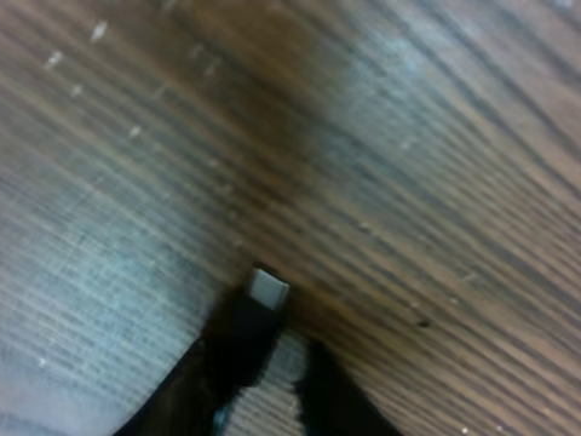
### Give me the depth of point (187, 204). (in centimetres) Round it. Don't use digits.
Eight centimetres

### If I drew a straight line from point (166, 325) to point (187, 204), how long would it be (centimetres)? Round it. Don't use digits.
Three centimetres

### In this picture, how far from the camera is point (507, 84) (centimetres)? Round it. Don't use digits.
Eight centimetres

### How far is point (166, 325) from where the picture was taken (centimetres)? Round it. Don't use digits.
Nine centimetres

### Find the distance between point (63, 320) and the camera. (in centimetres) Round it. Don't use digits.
Nine centimetres

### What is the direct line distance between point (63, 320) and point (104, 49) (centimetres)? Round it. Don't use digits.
Six centimetres

